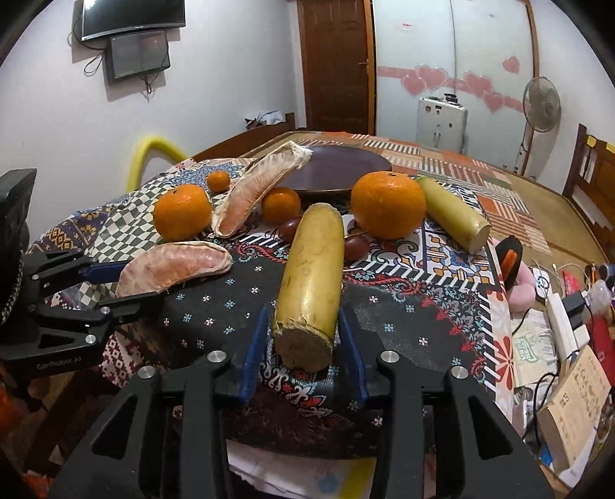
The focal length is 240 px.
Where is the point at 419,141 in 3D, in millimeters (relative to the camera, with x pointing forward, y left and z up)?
(1473, -887, 846)

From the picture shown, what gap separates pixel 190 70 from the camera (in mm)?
1115

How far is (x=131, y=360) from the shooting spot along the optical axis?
0.212 metres

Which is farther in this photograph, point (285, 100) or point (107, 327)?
point (285, 100)

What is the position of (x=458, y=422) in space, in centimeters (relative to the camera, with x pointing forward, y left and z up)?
(4.3, -4.5, -4.8)

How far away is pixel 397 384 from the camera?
0.204 feet

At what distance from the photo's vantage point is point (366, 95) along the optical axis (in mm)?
2097

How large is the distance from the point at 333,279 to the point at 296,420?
90 mm

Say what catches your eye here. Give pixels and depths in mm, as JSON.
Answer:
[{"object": "dark plate", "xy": [346, 169], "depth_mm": 307}]

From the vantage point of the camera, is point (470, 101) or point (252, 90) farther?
point (252, 90)

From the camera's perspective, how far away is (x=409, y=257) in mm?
182

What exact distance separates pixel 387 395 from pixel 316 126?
3.044 m

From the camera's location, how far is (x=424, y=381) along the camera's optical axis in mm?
64

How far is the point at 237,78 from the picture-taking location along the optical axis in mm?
1536

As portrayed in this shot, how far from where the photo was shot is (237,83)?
1.558 meters

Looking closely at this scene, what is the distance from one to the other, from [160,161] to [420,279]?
1533 mm

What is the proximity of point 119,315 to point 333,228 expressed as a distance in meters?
0.154

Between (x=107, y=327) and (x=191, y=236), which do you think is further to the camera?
(x=191, y=236)
